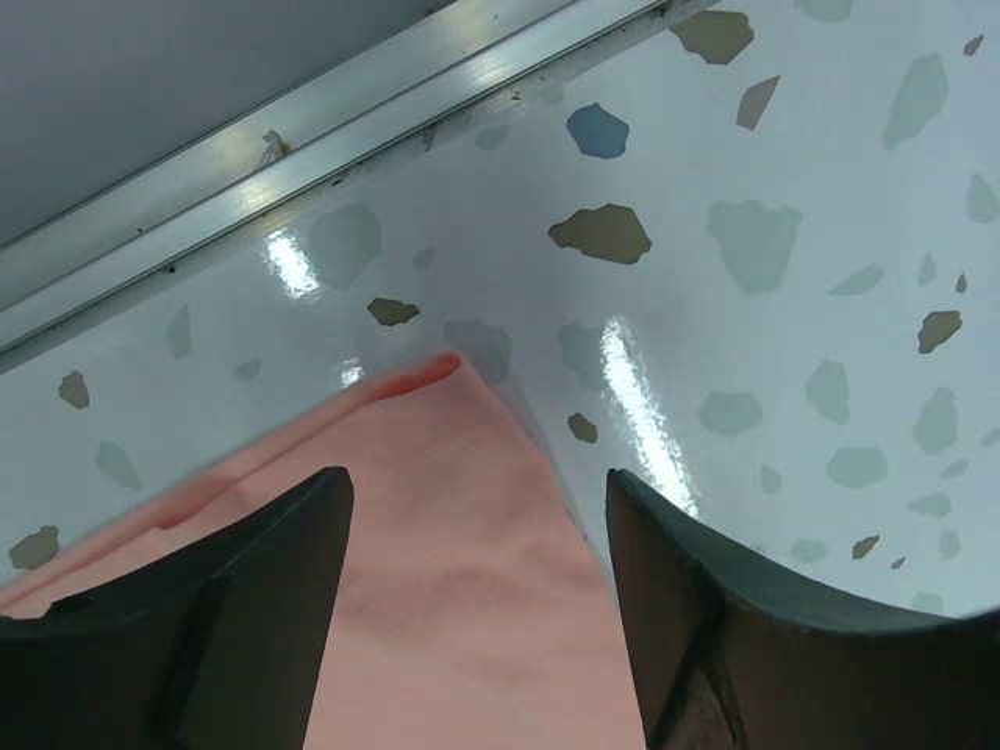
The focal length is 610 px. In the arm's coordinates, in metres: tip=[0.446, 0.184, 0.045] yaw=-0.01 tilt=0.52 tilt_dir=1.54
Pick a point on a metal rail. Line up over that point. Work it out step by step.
Metal rail: at (358, 119)
Going straight down, the gripper lands at: (479, 430)
Offset right in the picture: about -0.033 m
Offset up in the picture: about 0.085 m
Picture right, in the arm's axes = (cos(yaw), sin(yaw)) = (cos(-0.01), sin(-0.01)) = (1.000, -0.010)
Picture up, in the arm's axes = (-sin(yaw), cos(yaw)) = (0.010, 1.000)
Move = offset right * picture right + offset up * picture up = -0.033 * (1.000, -0.010) + 0.085 * (0.010, 1.000) = (-0.032, 0.085) m
Target = tip + move = (0.446, 0.184) + (-0.032, 0.085) = (0.414, 0.269) m
Distance to move = sqrt((-0.032)^2 + 0.085^2) = 0.091 m
Lined up to begin with (within 0.02 m)? 0.091 >= 0.02, so no
